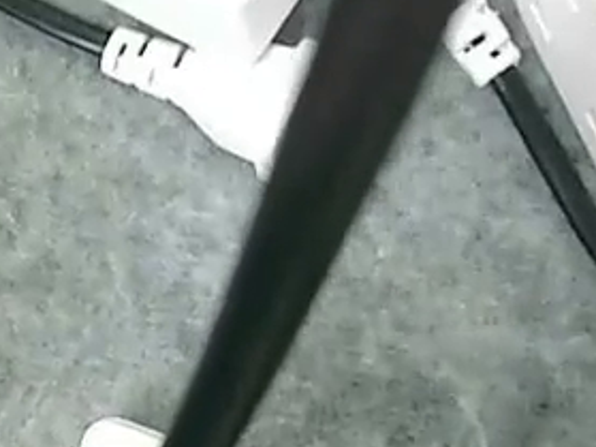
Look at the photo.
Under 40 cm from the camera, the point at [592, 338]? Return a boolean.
True
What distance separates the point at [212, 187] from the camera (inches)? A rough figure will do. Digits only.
7
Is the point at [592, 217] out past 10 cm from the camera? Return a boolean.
True
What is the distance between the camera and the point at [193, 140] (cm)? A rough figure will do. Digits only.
19
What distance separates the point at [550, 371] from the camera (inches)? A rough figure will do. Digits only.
7
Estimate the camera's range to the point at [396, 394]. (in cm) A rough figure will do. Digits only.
18
